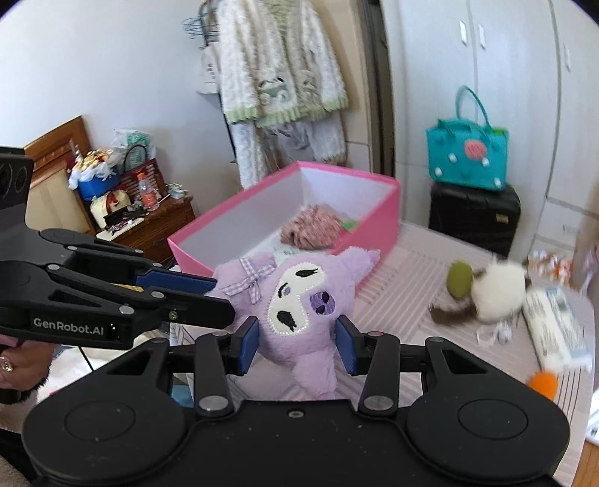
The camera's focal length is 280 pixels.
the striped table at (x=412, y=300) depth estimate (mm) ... 353
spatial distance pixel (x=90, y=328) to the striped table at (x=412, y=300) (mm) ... 360
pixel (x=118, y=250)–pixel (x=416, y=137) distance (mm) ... 1168
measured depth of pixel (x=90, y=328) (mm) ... 90
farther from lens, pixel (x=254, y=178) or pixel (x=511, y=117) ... pixel (x=254, y=178)
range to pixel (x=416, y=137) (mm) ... 1013
